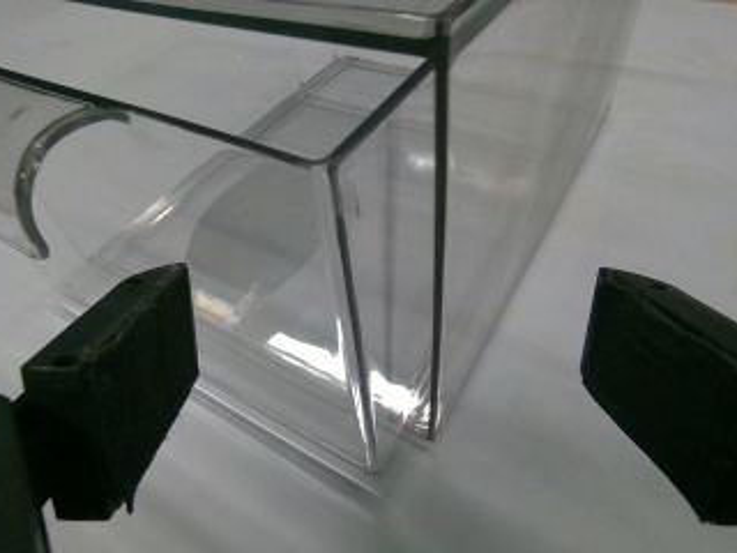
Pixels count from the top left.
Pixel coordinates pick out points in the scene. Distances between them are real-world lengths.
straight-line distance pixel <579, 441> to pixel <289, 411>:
3.3 inches
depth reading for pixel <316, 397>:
6.0 inches
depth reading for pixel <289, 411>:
5.9 inches
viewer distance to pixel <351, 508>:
5.1 inches
